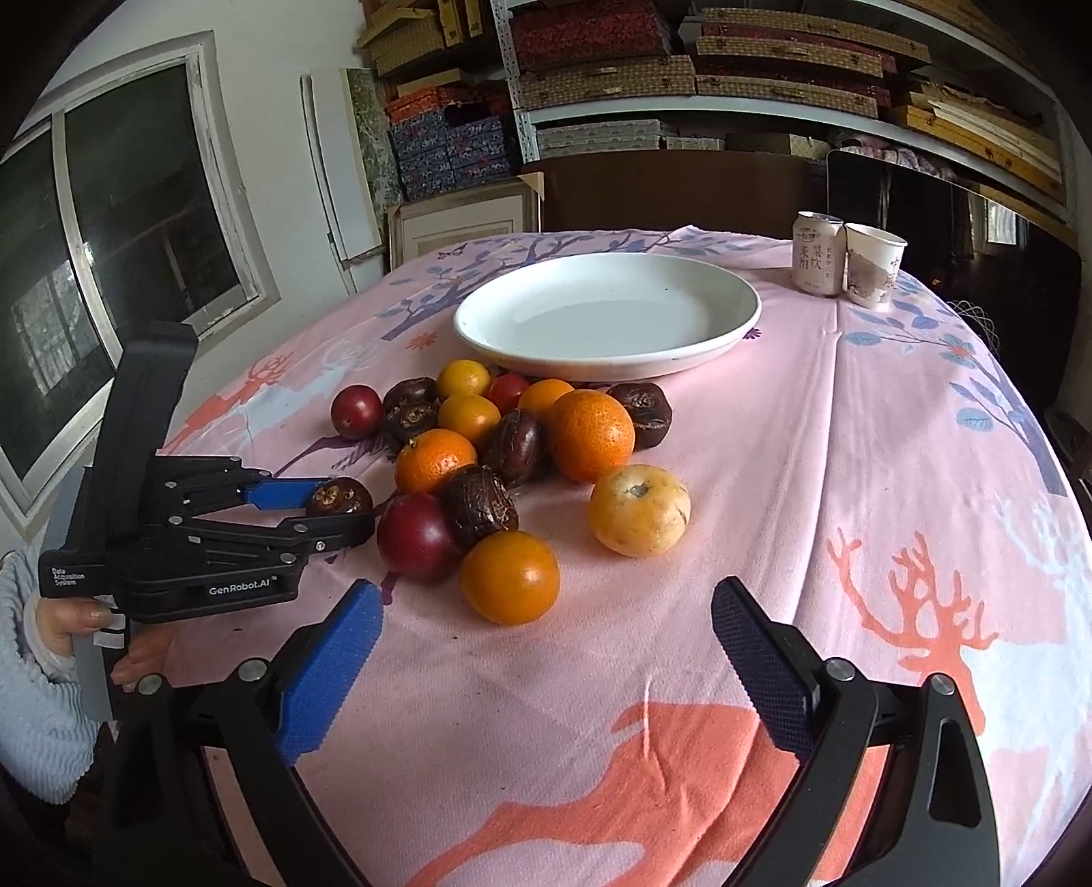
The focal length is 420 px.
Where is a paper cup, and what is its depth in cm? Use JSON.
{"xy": [872, 265], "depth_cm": 29.5}
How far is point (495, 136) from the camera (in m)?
1.120
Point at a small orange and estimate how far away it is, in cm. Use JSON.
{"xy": [510, 576], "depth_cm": 14.6}
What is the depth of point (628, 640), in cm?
14.6
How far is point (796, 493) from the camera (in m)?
0.183
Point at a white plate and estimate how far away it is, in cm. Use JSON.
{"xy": [607, 365], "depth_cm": 23.7}
